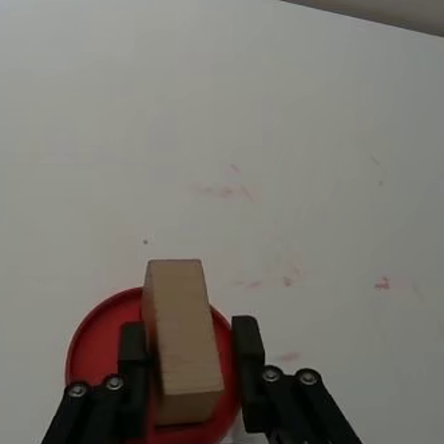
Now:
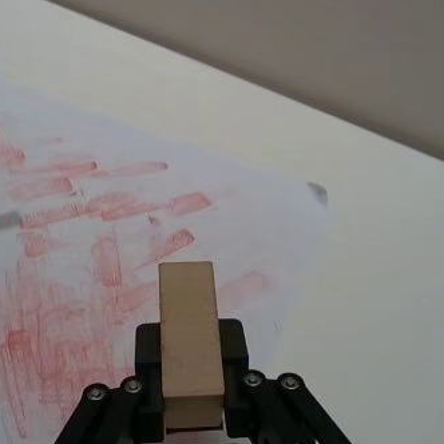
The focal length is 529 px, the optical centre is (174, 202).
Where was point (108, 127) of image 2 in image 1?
out of view
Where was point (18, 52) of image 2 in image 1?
out of view
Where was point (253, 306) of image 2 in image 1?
out of view
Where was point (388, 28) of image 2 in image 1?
out of view
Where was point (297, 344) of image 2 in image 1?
out of view
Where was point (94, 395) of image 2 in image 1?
on the gripper
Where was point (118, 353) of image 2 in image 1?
out of view
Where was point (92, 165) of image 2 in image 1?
out of view
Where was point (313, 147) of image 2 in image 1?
out of view
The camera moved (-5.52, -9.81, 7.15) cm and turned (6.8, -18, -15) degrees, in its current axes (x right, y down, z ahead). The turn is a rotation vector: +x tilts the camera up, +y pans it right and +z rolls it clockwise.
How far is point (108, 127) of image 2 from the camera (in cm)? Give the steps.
Match in image 1: out of view, so can't triangulate
Estimated depth ≈ 31.6 cm
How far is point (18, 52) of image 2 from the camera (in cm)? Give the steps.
Match in image 1: out of view, so can't triangulate
Estimated depth ≈ 36.2 cm
